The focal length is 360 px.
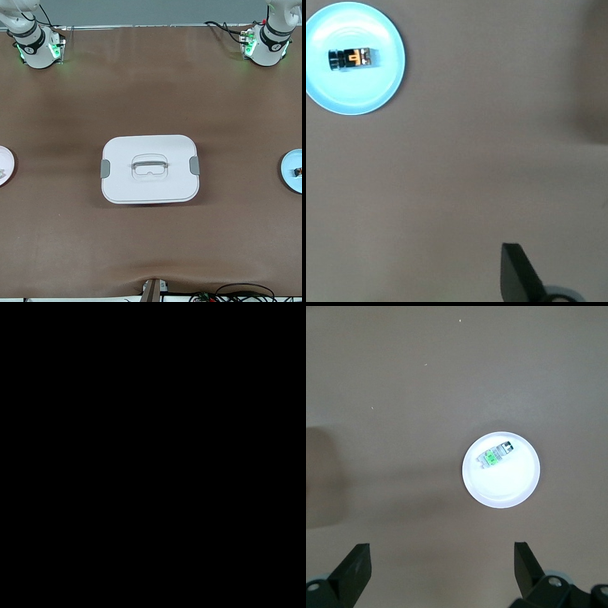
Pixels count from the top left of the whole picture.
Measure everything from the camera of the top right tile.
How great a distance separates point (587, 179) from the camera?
0.661 m

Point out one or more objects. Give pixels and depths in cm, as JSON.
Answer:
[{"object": "switch", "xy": [352, 59], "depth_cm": 55.2}]

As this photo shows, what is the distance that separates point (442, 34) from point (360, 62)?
143 millimetres

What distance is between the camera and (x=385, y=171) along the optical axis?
642 millimetres

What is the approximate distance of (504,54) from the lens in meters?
0.601

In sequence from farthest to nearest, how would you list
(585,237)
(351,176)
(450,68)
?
(585,237) → (351,176) → (450,68)

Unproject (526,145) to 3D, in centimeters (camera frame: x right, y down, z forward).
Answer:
(11.7, -1.1, 64.1)

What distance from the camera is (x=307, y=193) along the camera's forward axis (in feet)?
2.118

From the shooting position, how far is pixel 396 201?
656 mm

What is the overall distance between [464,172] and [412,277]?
0.750 ft

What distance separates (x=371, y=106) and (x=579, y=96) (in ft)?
1.146

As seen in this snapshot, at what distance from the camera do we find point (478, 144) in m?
0.637

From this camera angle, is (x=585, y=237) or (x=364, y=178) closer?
(x=364, y=178)

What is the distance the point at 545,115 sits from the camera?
2.065 ft

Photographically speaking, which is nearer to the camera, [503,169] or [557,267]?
[503,169]

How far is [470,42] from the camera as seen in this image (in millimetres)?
593

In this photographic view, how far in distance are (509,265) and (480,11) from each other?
515mm

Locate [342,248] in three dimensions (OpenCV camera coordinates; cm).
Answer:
(-21.5, 18.3, 67.6)
